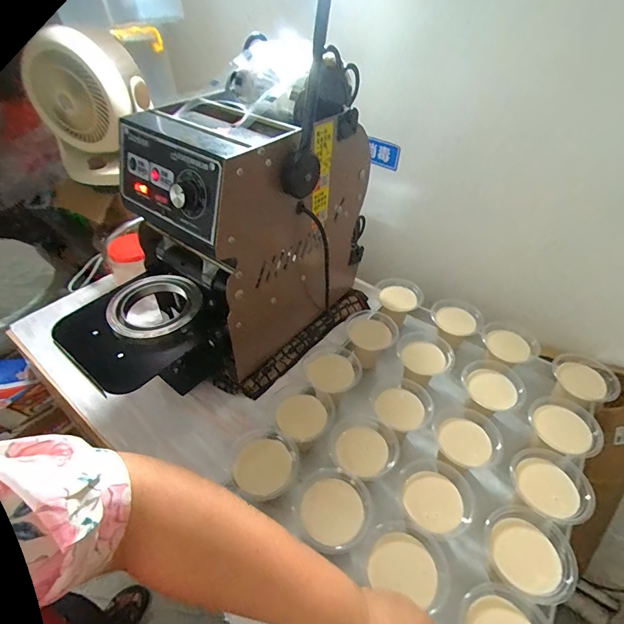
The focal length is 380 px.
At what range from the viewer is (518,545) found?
436mm

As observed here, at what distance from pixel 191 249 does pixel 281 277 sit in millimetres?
139

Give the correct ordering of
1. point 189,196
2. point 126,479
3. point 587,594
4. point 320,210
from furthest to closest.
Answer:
point 587,594 → point 320,210 → point 189,196 → point 126,479

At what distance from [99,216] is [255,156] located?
0.612 metres

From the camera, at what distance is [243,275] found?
0.522m

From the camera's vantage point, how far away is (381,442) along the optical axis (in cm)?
53.1

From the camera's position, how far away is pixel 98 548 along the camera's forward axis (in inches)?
10.09

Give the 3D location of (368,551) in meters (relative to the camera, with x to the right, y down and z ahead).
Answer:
(0.064, 0.268, 0.428)

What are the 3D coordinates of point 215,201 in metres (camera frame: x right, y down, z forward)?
(-0.113, -0.130, 0.447)

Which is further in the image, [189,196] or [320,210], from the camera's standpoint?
[320,210]

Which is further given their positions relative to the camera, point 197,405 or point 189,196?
point 197,405

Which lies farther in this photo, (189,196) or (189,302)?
(189,302)

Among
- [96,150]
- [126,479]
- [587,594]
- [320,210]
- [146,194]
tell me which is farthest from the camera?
[587,594]

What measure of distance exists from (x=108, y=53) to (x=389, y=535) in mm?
830

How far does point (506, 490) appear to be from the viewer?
0.555 meters

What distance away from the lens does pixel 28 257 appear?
962 mm

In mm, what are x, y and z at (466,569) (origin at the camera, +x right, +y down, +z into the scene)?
(197, 328, 488)

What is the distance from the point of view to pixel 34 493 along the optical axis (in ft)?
0.746

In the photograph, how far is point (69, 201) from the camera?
916 mm

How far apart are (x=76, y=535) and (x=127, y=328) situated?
32.0 centimetres

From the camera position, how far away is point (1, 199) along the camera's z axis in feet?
3.095

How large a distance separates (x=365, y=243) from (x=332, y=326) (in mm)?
249

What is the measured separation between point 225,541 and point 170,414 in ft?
1.272
